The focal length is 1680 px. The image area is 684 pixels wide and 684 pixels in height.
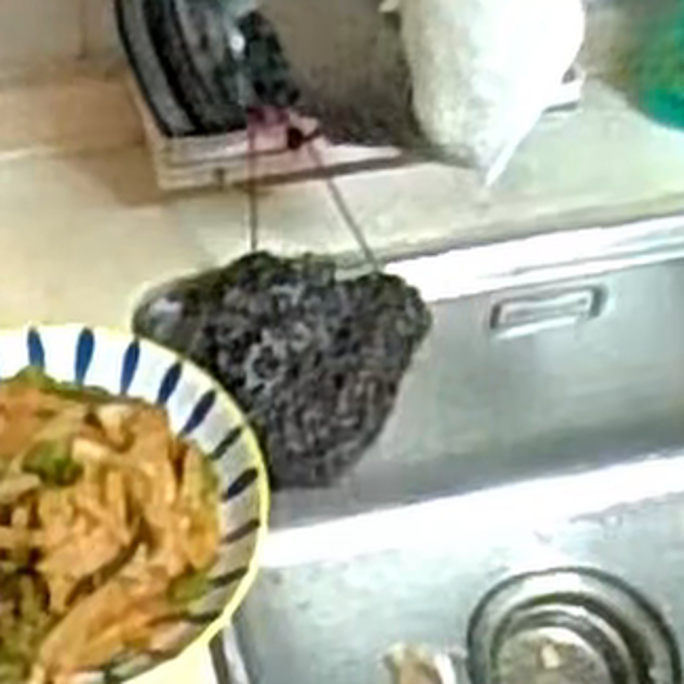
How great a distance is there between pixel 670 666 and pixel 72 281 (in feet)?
1.26

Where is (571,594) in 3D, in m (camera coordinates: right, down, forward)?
(0.124, 0.137, 0.927)

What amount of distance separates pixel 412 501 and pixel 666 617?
153mm

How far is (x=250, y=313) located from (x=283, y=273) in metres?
0.02

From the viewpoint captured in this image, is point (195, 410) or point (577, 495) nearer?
point (195, 410)

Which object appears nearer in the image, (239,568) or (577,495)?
(239,568)

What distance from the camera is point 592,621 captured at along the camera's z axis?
95.6cm

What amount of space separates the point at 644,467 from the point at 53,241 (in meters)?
0.40

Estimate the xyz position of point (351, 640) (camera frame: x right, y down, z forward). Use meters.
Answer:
(0.005, 0.158, 0.902)

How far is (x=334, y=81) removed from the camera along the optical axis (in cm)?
68.8

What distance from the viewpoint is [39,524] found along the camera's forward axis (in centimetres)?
64.6

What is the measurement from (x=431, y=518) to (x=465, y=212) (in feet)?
0.70

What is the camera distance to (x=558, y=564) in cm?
93.6

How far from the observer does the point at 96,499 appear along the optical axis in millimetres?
655

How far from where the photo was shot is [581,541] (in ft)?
3.15

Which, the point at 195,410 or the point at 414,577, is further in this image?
the point at 414,577

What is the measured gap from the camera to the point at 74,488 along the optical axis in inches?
25.83

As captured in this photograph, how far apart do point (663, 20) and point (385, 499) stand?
29.9cm

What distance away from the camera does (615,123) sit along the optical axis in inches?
34.69

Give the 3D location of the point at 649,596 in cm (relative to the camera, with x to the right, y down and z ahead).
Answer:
(17.0, 14.1, 94.5)

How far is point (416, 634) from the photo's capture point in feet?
2.99
